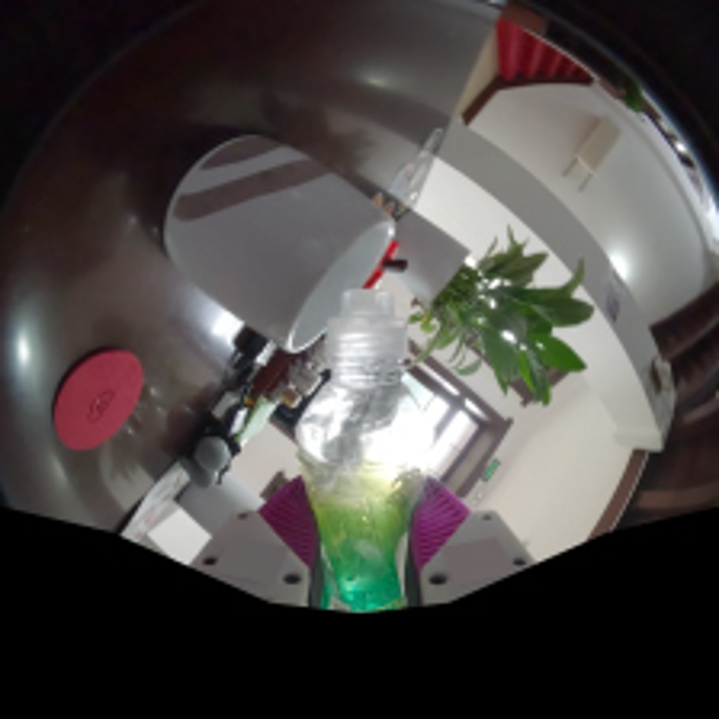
Estimate how far the spot at pixel (492, 377) lies from the spot at pixel (274, 235) in the physical scene. Answer in a sentence. -> The distance of the spot at pixel (274, 235) from the spot at pixel (492, 377) is about 3.86 m.
Need depth of the spot at pixel (492, 377) from the camera. Answer in a sentence. -> Measured from the camera, the spot at pixel (492, 377) is 3.49 m away.
How far off is the spot at pixel (470, 203) from the spot at pixel (476, 460)? Answer in a sentence. -> Between the spot at pixel (476, 460) and the spot at pixel (470, 203), the distance is 3.26 m.
I'd like the distance from the camera to the spot at pixel (162, 242). Answer in a sentence. -> In camera coordinates, the spot at pixel (162, 242) has a depth of 0.11 m.
Quick sanity check: the spot at pixel (508, 409) more than 1.6 m out from the camera? -> Yes
The spot at pixel (476, 460) vs the spot at pixel (518, 528): is the first one nearer the camera? -> No
What's the depth to the spot at pixel (274, 235)? Answer in a sentence. -> The camera's distance to the spot at pixel (274, 235) comes out to 0.09 m.
Guess how far the spot at pixel (470, 203) is from the lens. Answer in a sentence. -> The distance between the lens and the spot at pixel (470, 203) is 1.09 m.
